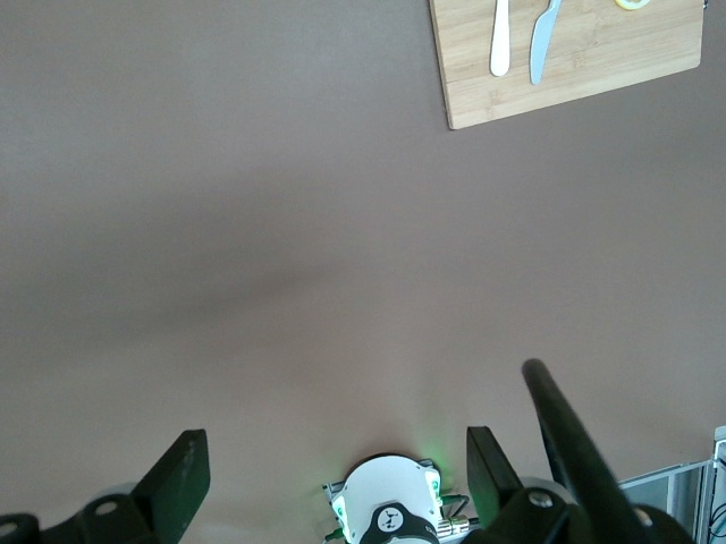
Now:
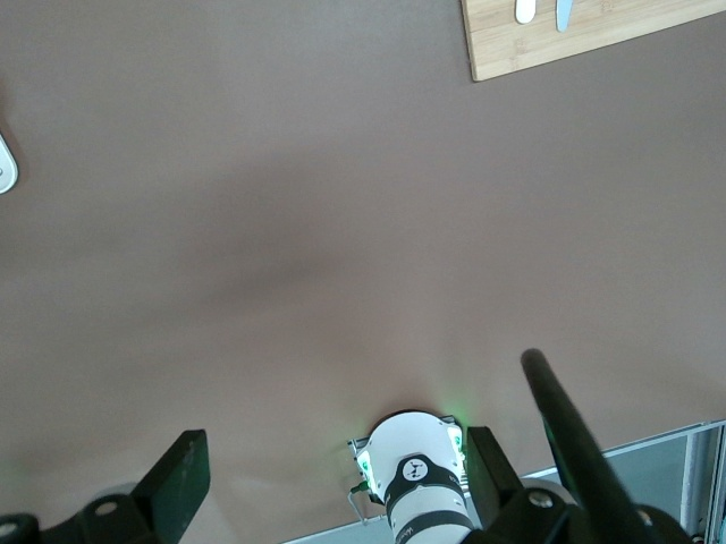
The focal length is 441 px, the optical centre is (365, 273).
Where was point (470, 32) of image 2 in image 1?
[446, 83]
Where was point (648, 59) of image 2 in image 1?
[620, 111]
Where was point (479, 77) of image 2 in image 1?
[455, 126]
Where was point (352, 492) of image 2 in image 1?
[326, 540]
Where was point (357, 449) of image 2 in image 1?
[333, 493]
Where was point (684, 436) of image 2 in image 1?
[666, 477]
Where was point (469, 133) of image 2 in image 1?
[445, 179]
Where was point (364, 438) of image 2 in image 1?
[340, 482]
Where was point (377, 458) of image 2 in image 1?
[352, 504]
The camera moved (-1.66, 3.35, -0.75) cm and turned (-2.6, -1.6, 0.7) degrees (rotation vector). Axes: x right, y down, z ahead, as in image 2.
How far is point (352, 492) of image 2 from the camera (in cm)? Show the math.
In image 1: (326, 540)
Lens distortion: small
Corrected for the turn = (326, 540) rotated by (2.6, 1.6, -0.7) degrees = (342, 513)
Disparity in y = 513 - 492 = 21 px
Pixels from centre = 513 - 273 = 240 px
Depth = (focal length * move down - pixels from centre * move ahead) / disparity = (441 * 3.35 - 240 * (-0.75)) / 21 = (1477.35 - (-180)) / 21 = 1657.35 / 21 = 78.9 cm
